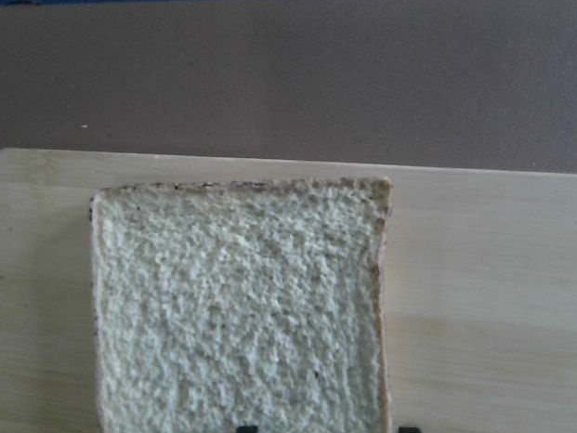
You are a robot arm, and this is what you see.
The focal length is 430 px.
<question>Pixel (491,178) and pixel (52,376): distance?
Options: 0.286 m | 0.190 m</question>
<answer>0.190 m</answer>
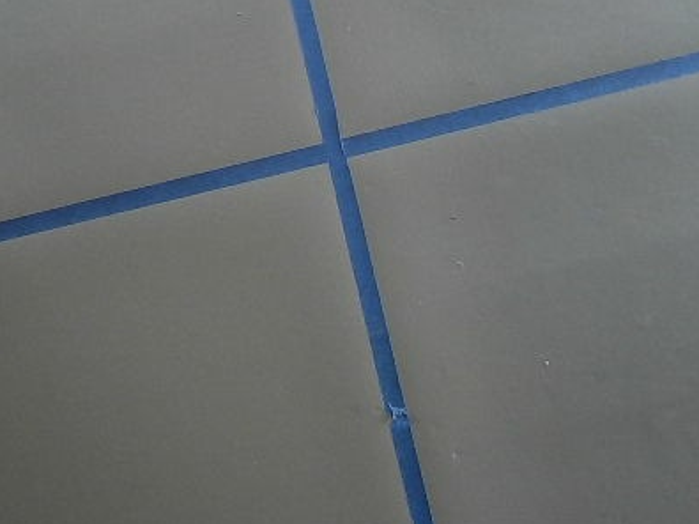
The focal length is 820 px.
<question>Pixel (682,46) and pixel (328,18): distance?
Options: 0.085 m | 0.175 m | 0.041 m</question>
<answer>0.175 m</answer>
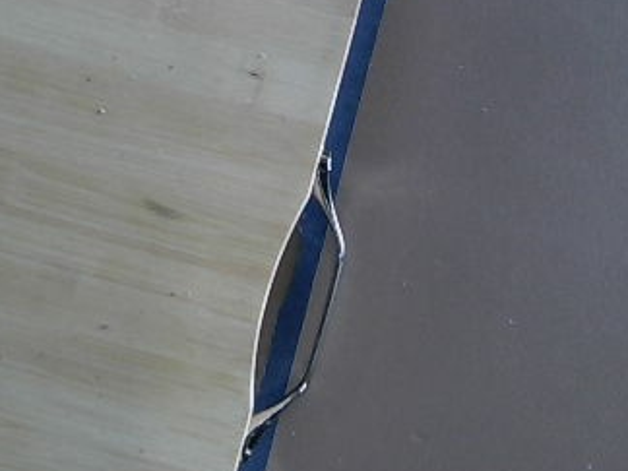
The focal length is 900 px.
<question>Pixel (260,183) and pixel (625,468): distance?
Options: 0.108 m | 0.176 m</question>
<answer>0.176 m</answer>
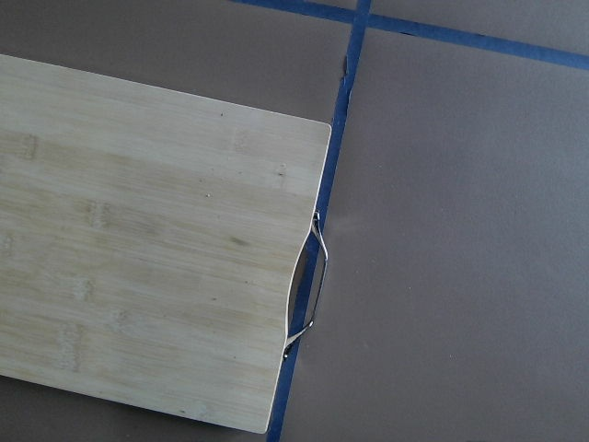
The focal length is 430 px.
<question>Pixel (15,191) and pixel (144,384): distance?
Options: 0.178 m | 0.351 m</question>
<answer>0.178 m</answer>
